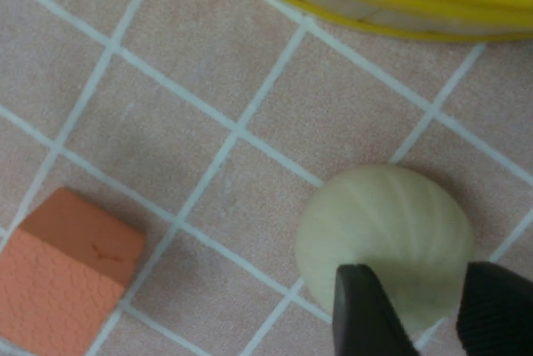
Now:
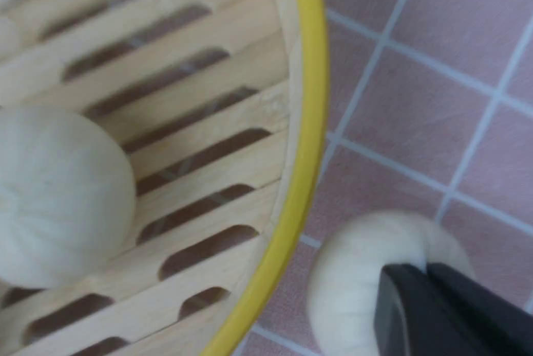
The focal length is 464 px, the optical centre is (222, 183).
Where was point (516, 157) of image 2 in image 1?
out of view
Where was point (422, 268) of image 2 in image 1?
on the gripper
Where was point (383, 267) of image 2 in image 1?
moved
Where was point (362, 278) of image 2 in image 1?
moved
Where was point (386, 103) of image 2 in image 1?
out of view
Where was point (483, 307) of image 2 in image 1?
on the gripper
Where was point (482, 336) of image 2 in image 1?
on the gripper
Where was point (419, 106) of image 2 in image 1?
out of view
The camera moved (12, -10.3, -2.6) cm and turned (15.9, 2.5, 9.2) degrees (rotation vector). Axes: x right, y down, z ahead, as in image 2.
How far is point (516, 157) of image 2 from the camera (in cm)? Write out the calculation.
Same point in image 1: out of view, so can't triangulate
Estimated depth ≈ 17.6 cm
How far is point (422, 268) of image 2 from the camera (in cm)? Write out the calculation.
Same point in image 1: it moves with the camera, so can't triangulate
Estimated depth ≈ 11.0 cm
